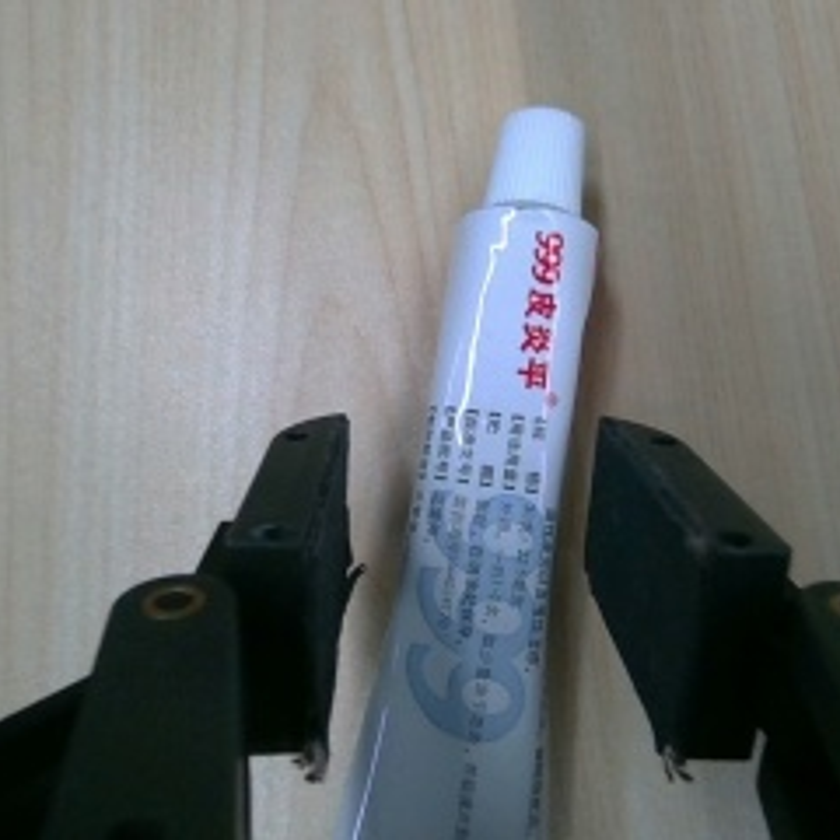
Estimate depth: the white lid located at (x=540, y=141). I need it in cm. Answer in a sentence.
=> The range from the camera to the white lid located at (x=540, y=141) is 11.2 centimetres.
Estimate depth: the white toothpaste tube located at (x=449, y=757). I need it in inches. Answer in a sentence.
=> The z-distance from the camera to the white toothpaste tube located at (x=449, y=757) is 3.8 inches.
